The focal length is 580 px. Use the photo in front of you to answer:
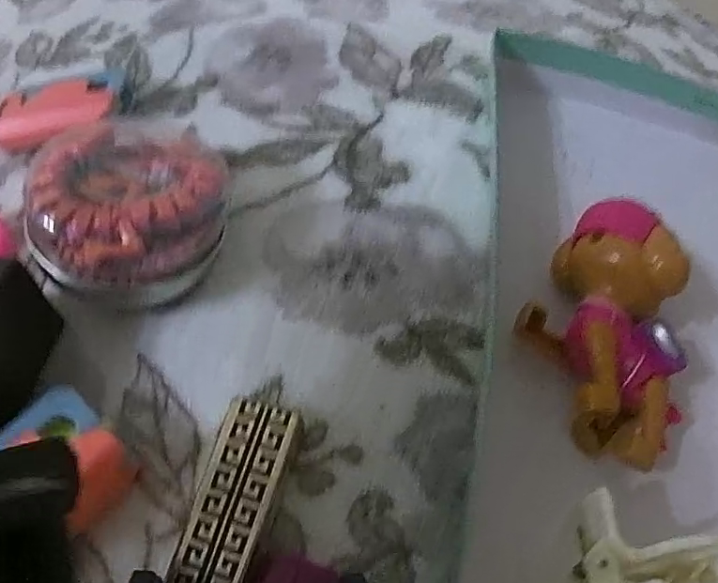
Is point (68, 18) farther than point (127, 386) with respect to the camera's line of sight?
Yes

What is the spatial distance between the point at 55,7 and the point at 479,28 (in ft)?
0.914

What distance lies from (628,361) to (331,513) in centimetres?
9.6

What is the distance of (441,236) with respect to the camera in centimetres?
20.8

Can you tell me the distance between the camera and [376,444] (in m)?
0.165

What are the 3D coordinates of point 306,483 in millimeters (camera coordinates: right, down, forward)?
(-14, 55, 159)

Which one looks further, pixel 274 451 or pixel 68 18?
pixel 68 18

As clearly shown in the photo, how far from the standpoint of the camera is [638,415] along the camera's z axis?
0.494 ft

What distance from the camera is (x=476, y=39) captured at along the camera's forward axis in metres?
0.280

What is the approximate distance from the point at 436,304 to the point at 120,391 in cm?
10.8

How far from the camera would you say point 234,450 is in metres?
0.149

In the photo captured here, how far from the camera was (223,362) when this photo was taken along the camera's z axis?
0.180 metres

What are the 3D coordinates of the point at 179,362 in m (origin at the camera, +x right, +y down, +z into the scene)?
(-0.058, 0.022, 0.180)

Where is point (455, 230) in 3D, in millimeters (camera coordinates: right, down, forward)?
(35, -23, 210)

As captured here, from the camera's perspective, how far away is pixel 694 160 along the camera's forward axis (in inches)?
9.30

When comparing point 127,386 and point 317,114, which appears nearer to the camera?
point 127,386

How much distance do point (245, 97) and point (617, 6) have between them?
25.3 centimetres

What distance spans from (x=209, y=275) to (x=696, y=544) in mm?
170

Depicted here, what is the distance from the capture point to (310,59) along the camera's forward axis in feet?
0.885

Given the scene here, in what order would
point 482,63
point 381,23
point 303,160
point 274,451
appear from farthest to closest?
point 381,23 > point 482,63 > point 303,160 > point 274,451

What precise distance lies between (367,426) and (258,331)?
1.88 inches

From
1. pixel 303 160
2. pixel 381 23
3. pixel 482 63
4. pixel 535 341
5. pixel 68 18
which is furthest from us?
pixel 68 18

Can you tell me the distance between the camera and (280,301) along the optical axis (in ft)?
0.631
